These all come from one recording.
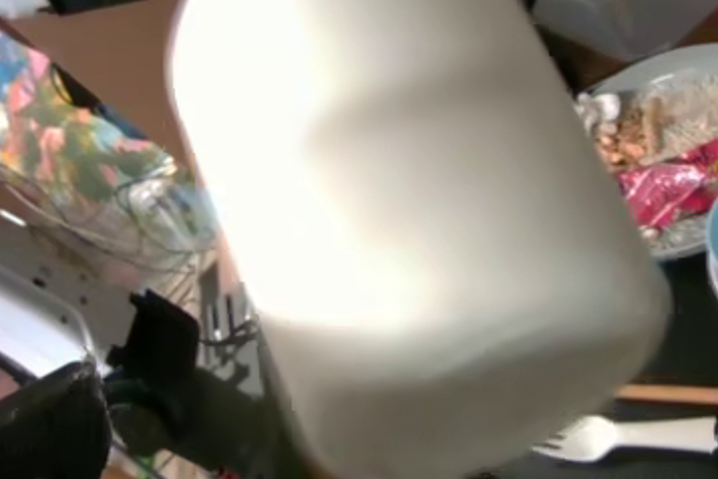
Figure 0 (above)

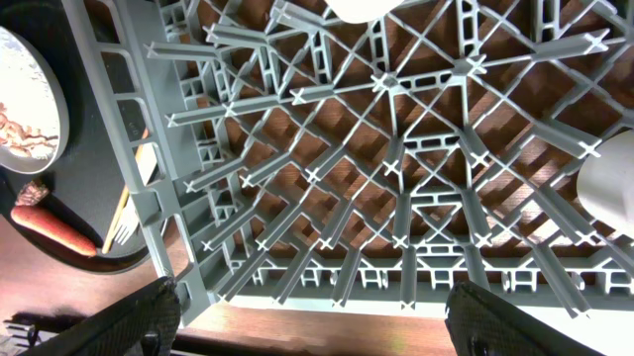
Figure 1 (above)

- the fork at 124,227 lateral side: left
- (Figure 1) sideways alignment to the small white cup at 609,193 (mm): right 188
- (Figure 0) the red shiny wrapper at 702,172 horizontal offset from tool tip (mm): right 178
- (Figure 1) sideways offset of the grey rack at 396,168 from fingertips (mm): right 59
